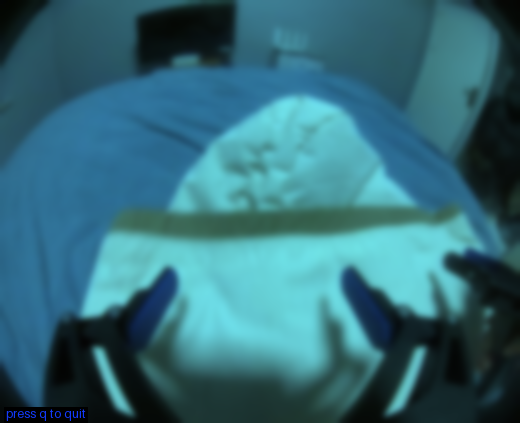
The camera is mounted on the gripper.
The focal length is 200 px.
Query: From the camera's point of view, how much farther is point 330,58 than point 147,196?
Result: Point 330,58 is 99.9 cm farther back.
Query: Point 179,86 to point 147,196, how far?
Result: About 34.9 cm, straight-line.
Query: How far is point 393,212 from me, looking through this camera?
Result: About 17.5 cm.
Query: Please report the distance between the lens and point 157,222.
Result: Approximately 16.6 cm.
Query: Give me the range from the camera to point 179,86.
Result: Looks like 40.1 cm.
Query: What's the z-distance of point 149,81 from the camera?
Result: About 42.3 cm.
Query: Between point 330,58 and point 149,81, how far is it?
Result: 150.7 cm or so.
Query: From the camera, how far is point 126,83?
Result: I'd estimate 42.9 cm.
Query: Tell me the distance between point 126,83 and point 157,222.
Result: My estimate is 59.9 cm.
